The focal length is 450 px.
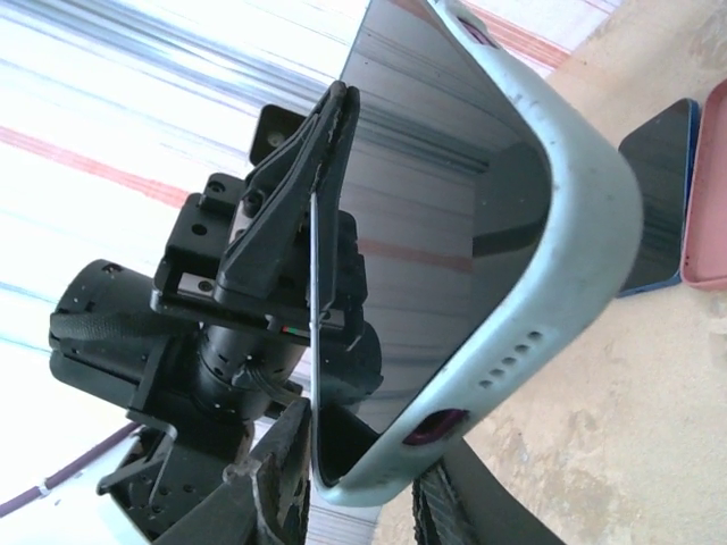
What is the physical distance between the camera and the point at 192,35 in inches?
30.16

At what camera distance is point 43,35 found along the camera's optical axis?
763mm

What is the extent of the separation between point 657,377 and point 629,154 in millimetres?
191

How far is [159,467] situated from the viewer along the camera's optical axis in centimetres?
25.1

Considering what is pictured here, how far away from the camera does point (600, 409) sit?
0.32 m

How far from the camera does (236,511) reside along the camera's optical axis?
0.06 metres

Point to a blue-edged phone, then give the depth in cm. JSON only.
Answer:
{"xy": [659, 182], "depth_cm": 32.9}

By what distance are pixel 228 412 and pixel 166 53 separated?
76.0 cm

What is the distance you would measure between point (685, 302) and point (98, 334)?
1.130 feet

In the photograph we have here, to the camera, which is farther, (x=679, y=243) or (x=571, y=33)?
(x=571, y=33)

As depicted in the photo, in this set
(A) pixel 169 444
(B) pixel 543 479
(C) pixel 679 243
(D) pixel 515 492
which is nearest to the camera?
(A) pixel 169 444

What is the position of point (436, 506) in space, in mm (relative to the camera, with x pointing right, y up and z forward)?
(12, -37, 69)

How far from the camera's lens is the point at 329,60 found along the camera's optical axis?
73.3 centimetres

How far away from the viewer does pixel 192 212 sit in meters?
0.20

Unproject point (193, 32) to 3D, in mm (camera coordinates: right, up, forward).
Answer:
(-287, 407, 761)

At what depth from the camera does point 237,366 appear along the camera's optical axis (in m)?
0.22

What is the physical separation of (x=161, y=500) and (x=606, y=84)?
1.750 ft

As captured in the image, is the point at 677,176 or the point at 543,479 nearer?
the point at 677,176
